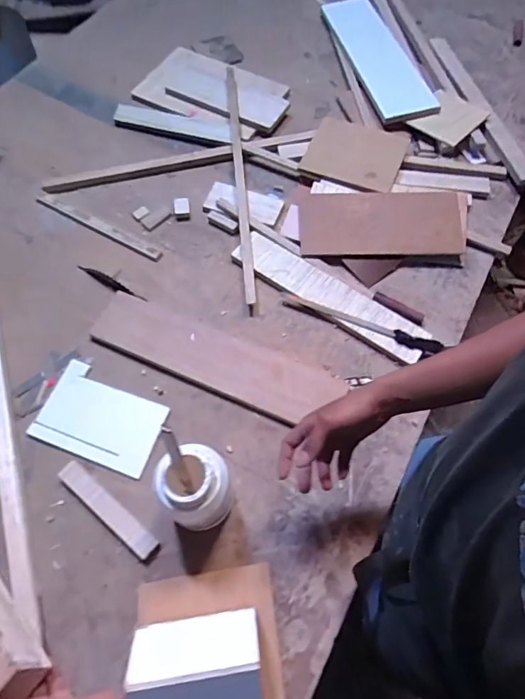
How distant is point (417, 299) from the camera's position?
2.841 feet

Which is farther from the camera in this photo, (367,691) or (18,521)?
(367,691)

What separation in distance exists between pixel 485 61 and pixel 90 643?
1.554 m

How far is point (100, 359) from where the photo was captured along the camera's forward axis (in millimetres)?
813

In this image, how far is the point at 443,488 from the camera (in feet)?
1.203

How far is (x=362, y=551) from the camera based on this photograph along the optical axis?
662 millimetres

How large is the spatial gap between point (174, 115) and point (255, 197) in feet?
1.090

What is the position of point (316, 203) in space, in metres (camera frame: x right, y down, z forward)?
(0.110, -0.301, 0.927)

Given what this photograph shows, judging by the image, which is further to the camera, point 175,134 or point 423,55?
point 423,55

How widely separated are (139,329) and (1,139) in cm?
66.5

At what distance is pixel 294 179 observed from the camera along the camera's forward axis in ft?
3.292

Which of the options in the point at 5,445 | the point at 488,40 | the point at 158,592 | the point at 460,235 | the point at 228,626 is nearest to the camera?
the point at 228,626

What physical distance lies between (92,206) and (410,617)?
3.021 ft

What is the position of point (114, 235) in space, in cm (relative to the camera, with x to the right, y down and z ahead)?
(-30.3, -23.3, 92.4)

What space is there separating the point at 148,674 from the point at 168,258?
67.8 cm

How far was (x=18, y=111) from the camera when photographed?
43.45 inches

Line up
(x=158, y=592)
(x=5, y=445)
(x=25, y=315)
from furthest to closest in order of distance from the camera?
(x=25, y=315)
(x=5, y=445)
(x=158, y=592)

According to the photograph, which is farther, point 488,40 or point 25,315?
point 488,40

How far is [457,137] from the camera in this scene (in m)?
1.029

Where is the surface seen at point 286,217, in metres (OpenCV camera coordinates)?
(0.049, -0.272, 0.930)

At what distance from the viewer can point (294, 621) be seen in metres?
0.625

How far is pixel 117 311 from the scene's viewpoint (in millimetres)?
829

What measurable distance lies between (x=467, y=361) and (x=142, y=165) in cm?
82.4
